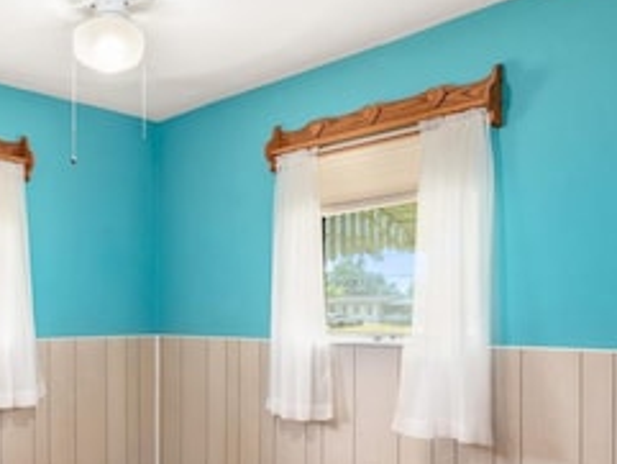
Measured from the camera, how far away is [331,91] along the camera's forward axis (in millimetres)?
3935

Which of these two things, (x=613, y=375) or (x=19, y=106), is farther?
(x=19, y=106)

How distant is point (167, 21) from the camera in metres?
3.27

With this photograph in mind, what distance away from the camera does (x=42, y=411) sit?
12.8ft

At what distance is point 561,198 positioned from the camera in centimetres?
317

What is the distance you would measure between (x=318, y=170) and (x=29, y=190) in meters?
1.69

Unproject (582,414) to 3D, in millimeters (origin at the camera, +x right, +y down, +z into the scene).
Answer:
(1019, 726, 3008)

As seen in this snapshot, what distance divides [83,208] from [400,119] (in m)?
1.99

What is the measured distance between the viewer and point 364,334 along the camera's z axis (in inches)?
147

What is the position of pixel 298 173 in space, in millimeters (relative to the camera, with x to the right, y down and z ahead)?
(-93, -305, 3921)

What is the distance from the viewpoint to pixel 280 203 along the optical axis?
3.94 m

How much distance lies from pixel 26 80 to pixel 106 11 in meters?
1.38

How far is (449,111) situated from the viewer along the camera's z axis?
11.2ft

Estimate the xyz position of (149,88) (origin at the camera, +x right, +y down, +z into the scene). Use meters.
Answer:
(-0.97, -0.85, 4.19)

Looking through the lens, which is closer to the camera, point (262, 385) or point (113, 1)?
point (113, 1)

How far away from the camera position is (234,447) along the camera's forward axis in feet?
13.5

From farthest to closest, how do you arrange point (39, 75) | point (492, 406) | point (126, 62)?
point (39, 75)
point (492, 406)
point (126, 62)

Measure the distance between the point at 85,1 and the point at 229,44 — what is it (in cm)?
86

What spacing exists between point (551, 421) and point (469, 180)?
105 cm

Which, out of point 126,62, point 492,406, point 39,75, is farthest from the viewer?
point 39,75

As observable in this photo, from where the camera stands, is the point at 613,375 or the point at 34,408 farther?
the point at 34,408

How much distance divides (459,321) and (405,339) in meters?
0.32

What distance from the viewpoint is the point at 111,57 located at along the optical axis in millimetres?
2627
